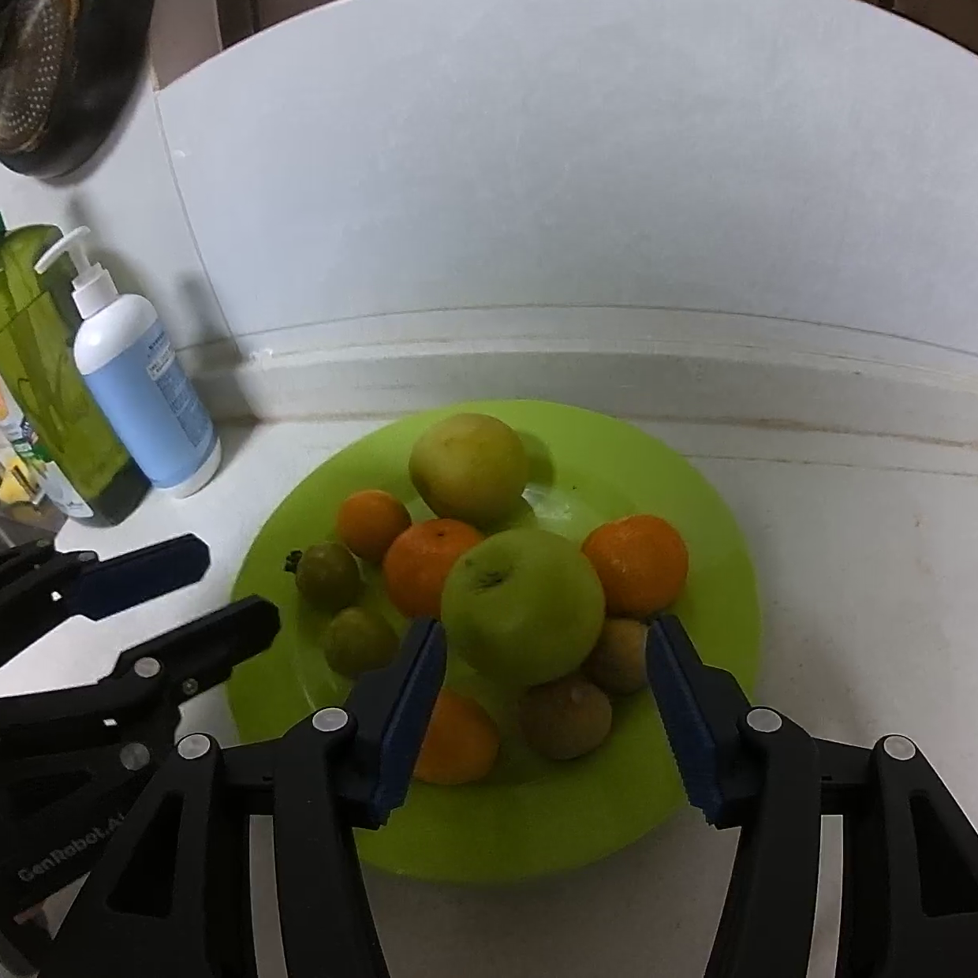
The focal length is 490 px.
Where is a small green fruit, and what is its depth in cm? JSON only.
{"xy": [359, 637], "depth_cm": 15.7}
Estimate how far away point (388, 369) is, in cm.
26.1
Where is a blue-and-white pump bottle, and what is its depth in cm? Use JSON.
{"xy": [141, 393], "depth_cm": 19.5}
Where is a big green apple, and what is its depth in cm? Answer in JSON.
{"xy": [525, 605], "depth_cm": 13.1}
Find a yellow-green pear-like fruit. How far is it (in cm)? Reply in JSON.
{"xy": [470, 466], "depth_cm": 18.7}
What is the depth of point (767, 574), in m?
0.20
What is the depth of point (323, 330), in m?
0.26
